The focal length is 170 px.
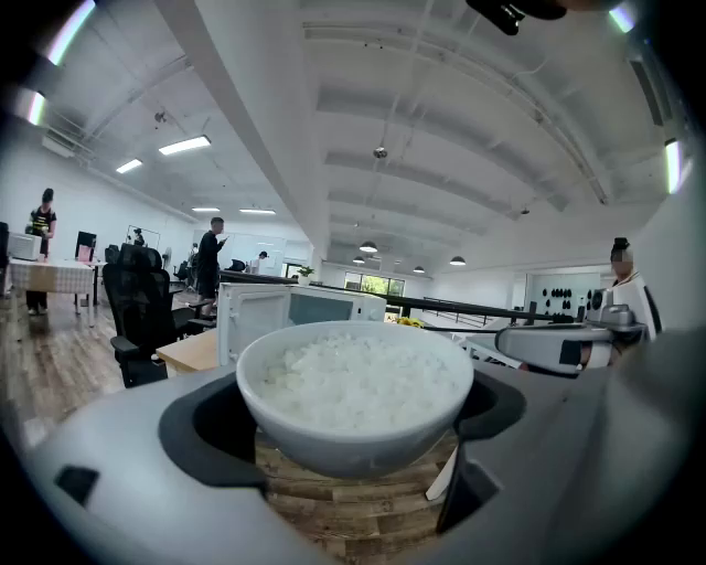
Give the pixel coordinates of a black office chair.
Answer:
(141, 305)

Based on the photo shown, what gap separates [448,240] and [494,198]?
92.56 inches

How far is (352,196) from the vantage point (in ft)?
14.513

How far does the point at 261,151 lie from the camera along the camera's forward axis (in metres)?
1.217

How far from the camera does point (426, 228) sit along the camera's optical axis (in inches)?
206.69

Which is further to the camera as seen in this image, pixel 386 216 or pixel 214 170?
pixel 386 216

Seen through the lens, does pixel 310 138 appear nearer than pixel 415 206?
Yes

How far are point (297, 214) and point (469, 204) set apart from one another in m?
4.396

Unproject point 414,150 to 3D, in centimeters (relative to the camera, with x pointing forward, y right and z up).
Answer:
(259.5, 114.5, 254.2)

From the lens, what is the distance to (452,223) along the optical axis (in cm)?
471.7

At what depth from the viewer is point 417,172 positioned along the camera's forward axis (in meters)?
3.304

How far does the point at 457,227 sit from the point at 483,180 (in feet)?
6.428

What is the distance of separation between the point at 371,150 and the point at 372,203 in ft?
5.575

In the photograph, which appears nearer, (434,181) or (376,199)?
(434,181)

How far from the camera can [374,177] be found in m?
3.531

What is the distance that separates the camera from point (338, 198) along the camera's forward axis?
441.1 cm

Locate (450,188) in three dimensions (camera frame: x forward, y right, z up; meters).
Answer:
(3.411, 2.346, 2.318)

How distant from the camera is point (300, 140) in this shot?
6.012 feet

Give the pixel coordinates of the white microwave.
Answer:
(289, 316)
